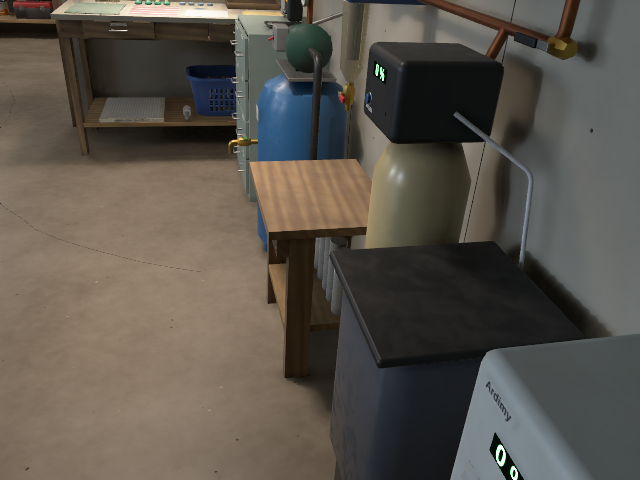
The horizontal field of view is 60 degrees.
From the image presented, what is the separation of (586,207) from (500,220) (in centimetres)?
31.2

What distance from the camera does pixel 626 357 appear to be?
0.62 meters

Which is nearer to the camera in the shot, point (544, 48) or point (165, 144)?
point (544, 48)

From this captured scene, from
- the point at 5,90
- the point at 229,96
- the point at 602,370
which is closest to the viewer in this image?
the point at 602,370

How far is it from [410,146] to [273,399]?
3.517 feet

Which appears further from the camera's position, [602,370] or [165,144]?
[165,144]

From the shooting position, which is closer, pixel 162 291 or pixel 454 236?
pixel 454 236

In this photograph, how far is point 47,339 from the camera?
2103 mm

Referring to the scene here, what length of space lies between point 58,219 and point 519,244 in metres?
2.44

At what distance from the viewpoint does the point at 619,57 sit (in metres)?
0.96

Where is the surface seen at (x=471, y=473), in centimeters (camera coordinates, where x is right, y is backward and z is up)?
(17.9, -66.1, -27.6)

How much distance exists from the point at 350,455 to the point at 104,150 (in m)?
3.16

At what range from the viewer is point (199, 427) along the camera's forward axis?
5.854 feet

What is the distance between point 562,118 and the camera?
3.664 feet

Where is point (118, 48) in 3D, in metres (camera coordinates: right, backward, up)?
(-1.419, -3.939, 1.349)

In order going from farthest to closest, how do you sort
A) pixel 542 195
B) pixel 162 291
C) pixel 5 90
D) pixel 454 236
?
pixel 5 90
pixel 162 291
pixel 454 236
pixel 542 195

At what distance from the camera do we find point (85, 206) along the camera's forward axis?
120.06 inches

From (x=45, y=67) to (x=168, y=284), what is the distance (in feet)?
13.79

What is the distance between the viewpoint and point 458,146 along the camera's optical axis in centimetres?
124.7

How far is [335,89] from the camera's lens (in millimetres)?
2362

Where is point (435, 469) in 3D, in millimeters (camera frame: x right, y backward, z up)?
(221, -1070, -439)

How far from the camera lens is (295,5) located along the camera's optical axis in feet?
9.99

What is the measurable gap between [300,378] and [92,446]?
703 mm
